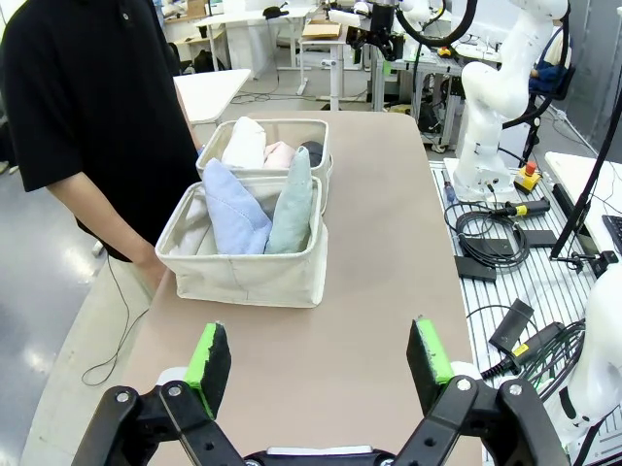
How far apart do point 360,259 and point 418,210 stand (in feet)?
0.696

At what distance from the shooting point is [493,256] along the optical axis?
2.768ft

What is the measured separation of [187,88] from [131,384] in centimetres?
137.8

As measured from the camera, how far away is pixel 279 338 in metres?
0.581

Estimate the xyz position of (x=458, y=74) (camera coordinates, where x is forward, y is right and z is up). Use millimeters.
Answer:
(2036, 991, 1086)

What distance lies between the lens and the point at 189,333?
0.592m

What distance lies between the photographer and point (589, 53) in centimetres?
244.0

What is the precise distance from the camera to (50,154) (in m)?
0.476

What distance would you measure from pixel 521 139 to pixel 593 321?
2.142 metres

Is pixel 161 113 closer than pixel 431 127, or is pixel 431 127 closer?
pixel 161 113

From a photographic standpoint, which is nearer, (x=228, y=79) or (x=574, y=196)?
(x=574, y=196)

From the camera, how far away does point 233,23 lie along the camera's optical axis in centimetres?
351.6

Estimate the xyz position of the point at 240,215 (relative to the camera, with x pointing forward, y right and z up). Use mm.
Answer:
(638, -127, 40)

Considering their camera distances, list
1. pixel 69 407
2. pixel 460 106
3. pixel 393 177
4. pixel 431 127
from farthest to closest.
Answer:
pixel 431 127 > pixel 460 106 > pixel 69 407 > pixel 393 177

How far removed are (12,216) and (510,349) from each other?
3.620 metres

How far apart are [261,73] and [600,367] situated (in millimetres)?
4539

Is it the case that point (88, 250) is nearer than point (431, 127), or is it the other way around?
point (88, 250)

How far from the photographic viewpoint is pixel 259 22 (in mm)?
3494

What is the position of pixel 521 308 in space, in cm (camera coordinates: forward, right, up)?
(73.5, 51.2, -17.3)

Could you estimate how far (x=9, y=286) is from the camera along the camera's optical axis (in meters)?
1.819

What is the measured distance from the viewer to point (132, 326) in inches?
63.28

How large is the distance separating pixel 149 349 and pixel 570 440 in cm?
77.4

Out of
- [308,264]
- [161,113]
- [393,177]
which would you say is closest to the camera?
[308,264]
